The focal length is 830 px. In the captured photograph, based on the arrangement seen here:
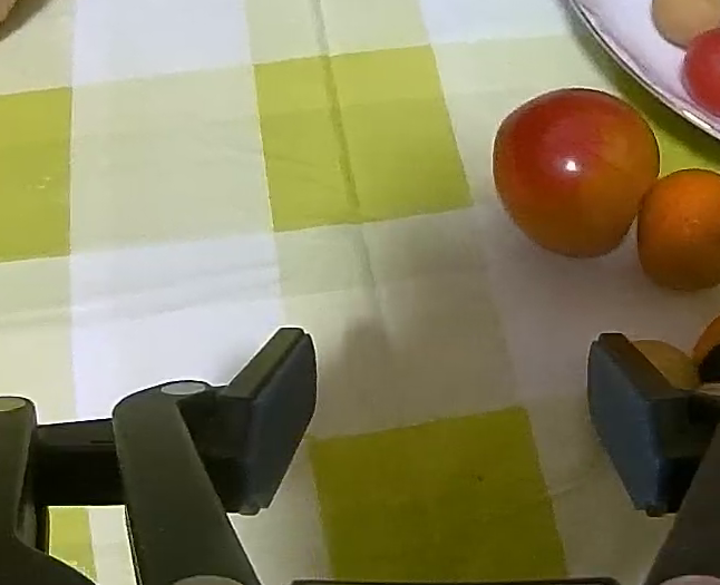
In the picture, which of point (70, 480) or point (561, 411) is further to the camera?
point (561, 411)

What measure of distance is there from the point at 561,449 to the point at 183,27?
16.7 cm

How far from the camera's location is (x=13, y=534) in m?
0.07

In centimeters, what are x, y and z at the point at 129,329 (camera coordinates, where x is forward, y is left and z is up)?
(21.1, 6.0, -1.1)

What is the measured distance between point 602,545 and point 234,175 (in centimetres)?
13.9

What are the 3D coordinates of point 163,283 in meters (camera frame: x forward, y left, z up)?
(0.217, 0.052, 0.001)

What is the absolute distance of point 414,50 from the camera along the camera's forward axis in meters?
0.25

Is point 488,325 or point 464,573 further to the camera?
point 488,325

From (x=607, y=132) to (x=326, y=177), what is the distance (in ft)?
0.26

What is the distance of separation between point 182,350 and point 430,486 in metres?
0.07

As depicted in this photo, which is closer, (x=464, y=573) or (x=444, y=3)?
(x=464, y=573)

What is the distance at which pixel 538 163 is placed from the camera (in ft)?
0.65

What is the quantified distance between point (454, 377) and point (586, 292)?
4.4 cm

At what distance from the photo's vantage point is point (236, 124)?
23.6 centimetres

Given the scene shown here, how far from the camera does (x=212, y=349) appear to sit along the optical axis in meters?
0.21

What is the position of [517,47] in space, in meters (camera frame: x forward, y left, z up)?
(0.250, -0.049, 0.077)

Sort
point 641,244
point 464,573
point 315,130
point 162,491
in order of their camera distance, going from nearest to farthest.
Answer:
point 162,491, point 464,573, point 641,244, point 315,130

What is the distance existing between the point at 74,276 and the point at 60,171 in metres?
0.03

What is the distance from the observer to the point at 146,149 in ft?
0.76

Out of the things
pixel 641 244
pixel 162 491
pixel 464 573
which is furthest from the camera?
pixel 641 244

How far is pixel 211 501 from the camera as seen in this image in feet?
0.28

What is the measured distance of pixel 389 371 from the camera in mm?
212

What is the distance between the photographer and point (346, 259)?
22.2 centimetres
